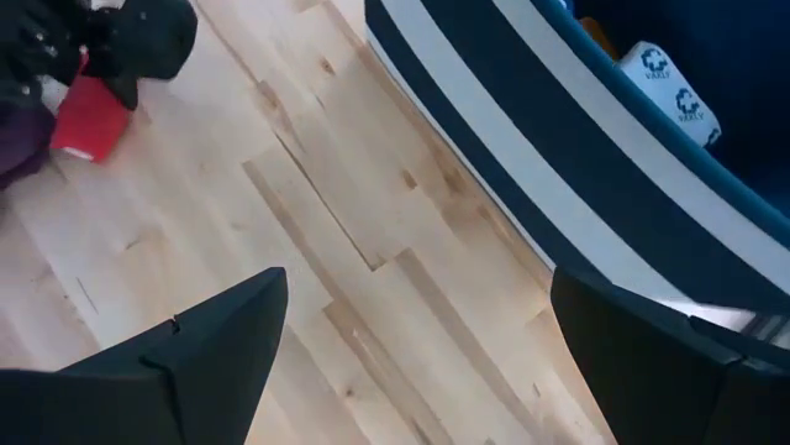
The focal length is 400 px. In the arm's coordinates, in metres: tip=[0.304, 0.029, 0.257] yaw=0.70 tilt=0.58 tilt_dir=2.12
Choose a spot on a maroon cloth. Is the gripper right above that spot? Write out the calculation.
Maroon cloth: at (26, 122)
Where the gripper would land: (377, 306)
Gap right in the image ≈ -0.293 m
Gap up in the image ≈ 0.146 m
Image right, in the arm's axes = (cos(yaw), sin(yaw)) = (cos(0.70), sin(0.70)) = (0.765, 0.644)
Image up, in the arm's axes = (-sin(yaw), cos(yaw)) = (-0.644, 0.765)
Move = gap right × image right + gap up × image up = -0.293 × (0.765, 0.644) + 0.146 × (-0.644, 0.765) = (-0.318, -0.077) m
Goal = tip + move = (0.304, 0.029) + (-0.318, -0.077) = (-0.014, -0.048) m
Length of the move = √((-0.318)² + (-0.077)²) = 0.327 m
Lined up (within 0.02 m)? 0.327 ≥ 0.02, so no
